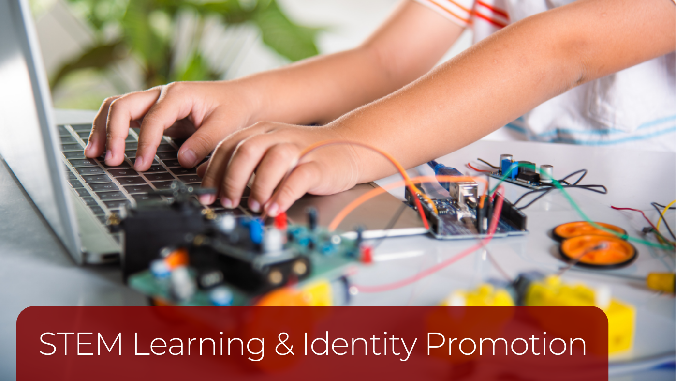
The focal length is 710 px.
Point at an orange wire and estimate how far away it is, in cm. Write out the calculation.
Location: (363, 145)
Edge pixels: (292, 166), (433, 202)
Size in the image = √((433 - 292)² + (202 - 166)²) = 146 px
Actual size ≈ 9.0 cm
Depth = focal length · actual size / size in the image = 710 · 9.0 / 146 = 43.8 cm
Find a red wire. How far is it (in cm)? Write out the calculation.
Location: (445, 263)
Edge pixels: (360, 291), (502, 210)
Size in the image = √((502 - 360)² + (291 - 210)²) = 163 px
Actual size ≈ 8.7 cm
Depth = focal length · actual size / size in the image = 710 · 8.7 / 163 = 37.9 cm
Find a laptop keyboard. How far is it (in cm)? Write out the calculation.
Location: (119, 177)
Edge pixels: (65, 166), (200, 181)
Size in the image = √((200 - 65)² + (181 - 166)²) = 136 px
Actual size ≈ 9.7 cm
Depth = focal length · actual size / size in the image = 710 · 9.7 / 136 = 50.6 cm
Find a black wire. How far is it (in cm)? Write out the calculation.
Location: (553, 188)
Edge pixels: (514, 203), (604, 186)
Size in the image = √((604 - 514)² + (203 - 186)²) = 92 px
Actual size ≈ 6.6 cm
Depth = focal length · actual size / size in the image = 710 · 6.6 / 92 = 50.9 cm
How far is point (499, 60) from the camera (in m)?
0.505
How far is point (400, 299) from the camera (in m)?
0.346
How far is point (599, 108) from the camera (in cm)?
67.2
